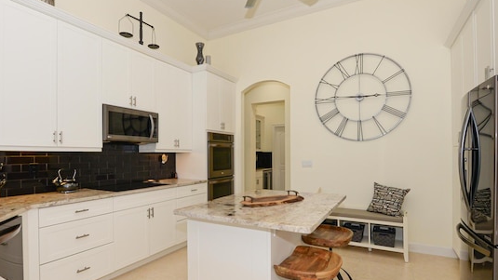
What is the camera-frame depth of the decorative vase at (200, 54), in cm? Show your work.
Opposite edges: (199, 41), (199, 64)
Actual span across the view ≈ 34.4 cm
Span in pixels = 64 − 41 = 23 px
Focal length ≈ 280 px
Distance = focal length × actual span / span in pixels = 280 × 34.4 / 23 = 418.8 cm
